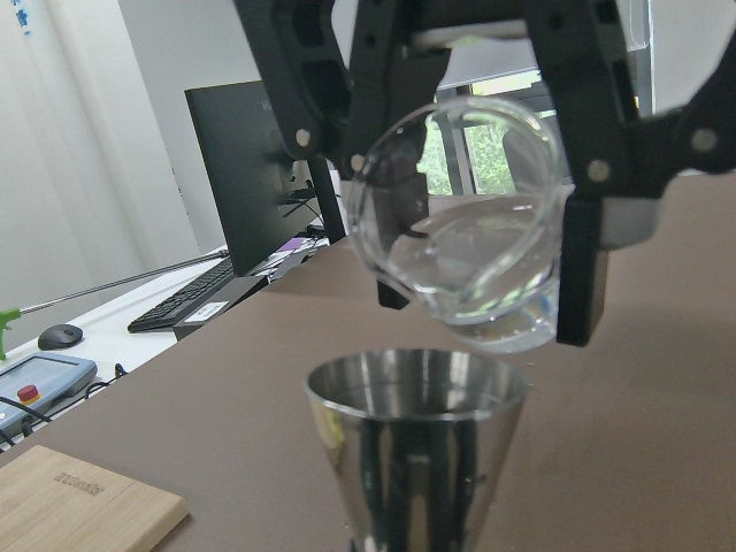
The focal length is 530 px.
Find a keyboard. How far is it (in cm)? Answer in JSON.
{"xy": [188, 299], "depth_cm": 122.0}
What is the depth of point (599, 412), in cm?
45.2
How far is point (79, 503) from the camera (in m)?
0.456
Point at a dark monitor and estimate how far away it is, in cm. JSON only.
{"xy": [267, 192], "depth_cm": 104.5}
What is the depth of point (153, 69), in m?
2.212
